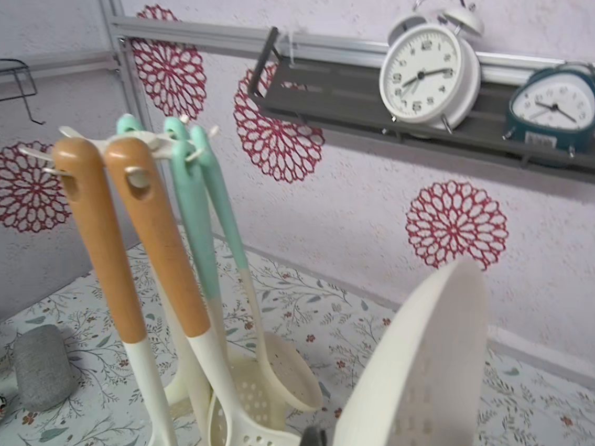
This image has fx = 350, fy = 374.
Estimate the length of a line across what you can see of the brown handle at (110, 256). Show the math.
Physical size ≈ 12.5 cm
Edges: (70, 138), (139, 341)
Size in pixels = sqrt((139 - 70)^2 + (341 - 138)^2) = 214 px
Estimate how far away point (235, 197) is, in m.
0.830
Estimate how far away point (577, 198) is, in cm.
50.3
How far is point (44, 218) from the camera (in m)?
0.735
